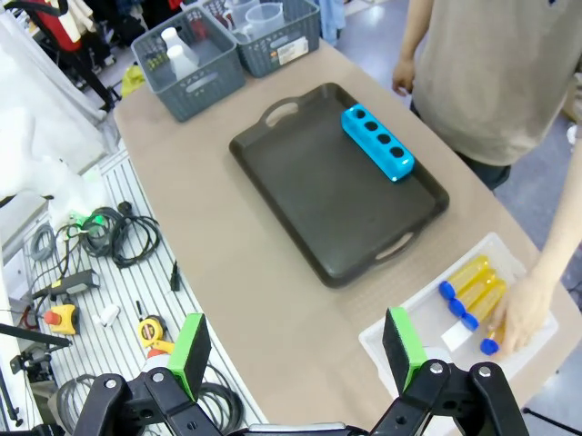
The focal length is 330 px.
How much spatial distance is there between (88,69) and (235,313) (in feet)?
6.856

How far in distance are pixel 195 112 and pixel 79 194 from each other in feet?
1.359

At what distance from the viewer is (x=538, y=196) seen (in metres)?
1.420

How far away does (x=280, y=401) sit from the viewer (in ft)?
1.684

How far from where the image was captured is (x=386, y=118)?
0.684 m

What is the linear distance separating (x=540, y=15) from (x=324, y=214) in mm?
546

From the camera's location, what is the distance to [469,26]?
472 millimetres

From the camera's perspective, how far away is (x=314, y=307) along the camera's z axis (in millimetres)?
566

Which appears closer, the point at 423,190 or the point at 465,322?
the point at 465,322

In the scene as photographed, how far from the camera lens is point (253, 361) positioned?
54.8 centimetres

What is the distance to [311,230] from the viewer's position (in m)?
0.615

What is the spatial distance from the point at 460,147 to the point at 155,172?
29.50 inches

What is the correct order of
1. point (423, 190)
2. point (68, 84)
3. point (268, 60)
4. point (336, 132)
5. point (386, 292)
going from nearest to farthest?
point (386, 292), point (423, 190), point (336, 132), point (268, 60), point (68, 84)

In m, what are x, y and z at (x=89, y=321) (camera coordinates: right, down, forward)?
(-0.561, 0.269, 0.771)

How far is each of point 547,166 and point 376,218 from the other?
5.256ft

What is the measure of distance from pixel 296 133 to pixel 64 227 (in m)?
0.709

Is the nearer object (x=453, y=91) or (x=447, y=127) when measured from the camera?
(x=453, y=91)

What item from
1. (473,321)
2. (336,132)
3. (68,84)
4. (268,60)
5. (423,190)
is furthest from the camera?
(68,84)

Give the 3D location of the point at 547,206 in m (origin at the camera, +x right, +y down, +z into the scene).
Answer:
(1.375, -0.095, 1.393)

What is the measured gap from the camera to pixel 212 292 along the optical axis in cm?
60.5

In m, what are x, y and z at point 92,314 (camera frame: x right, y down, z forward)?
(-0.552, 0.250, 0.776)

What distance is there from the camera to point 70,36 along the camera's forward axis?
1.297 metres
